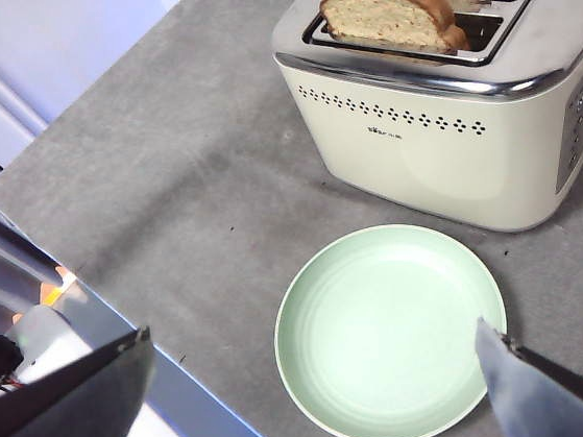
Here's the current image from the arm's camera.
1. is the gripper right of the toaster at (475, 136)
nope
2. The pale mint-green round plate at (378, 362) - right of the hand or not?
yep
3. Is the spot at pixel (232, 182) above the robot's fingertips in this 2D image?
yep
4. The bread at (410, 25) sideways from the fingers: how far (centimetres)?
6.3 centimetres right
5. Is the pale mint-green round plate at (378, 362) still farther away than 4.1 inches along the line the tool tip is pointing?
yep
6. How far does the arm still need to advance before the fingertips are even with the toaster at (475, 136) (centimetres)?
22.3 centimetres
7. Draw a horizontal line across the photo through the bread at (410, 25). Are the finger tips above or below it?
below
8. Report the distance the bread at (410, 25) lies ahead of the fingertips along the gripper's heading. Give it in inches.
9.6 inches
